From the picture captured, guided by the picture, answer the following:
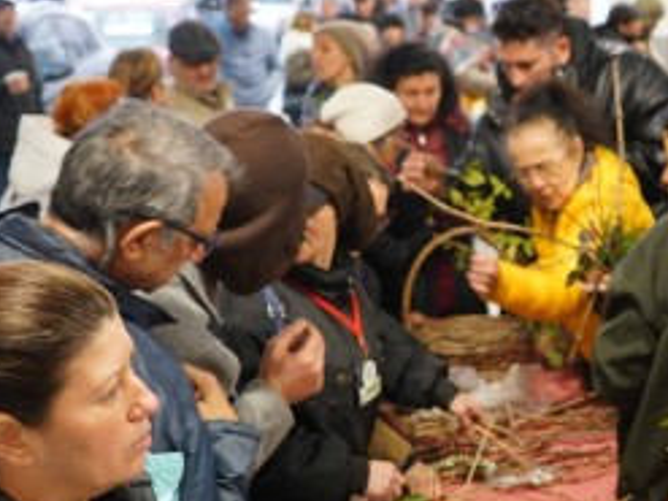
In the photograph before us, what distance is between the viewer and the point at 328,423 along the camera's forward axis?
8.45 ft

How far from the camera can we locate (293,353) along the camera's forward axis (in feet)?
7.89

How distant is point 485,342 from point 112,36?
9713 mm

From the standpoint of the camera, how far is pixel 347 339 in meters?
2.65

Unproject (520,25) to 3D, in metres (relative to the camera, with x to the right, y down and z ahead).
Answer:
(0.62, -0.74, 4.37)

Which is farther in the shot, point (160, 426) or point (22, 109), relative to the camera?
point (22, 109)

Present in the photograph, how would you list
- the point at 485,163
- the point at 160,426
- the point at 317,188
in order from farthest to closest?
the point at 485,163, the point at 317,188, the point at 160,426

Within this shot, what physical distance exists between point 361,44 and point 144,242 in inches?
148

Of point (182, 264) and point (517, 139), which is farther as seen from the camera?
point (517, 139)

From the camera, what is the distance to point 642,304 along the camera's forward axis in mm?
2512

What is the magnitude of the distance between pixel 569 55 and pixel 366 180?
1.94 metres

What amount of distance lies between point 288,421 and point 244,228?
0.34 meters

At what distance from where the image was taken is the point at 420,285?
4.04 meters

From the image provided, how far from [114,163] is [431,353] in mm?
1446

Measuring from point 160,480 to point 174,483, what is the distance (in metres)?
0.02

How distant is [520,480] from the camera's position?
273 cm

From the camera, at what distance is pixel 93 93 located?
168 inches

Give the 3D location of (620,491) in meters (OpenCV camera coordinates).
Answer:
(0.56, 0.47, 2.54)

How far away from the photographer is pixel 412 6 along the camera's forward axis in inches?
600

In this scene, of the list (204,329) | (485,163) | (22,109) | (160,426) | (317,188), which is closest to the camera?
(160,426)

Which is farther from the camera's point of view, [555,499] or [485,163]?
[485,163]

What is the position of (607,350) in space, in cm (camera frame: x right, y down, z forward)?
(53, 20, 255)

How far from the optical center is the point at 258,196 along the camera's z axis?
92.8 inches
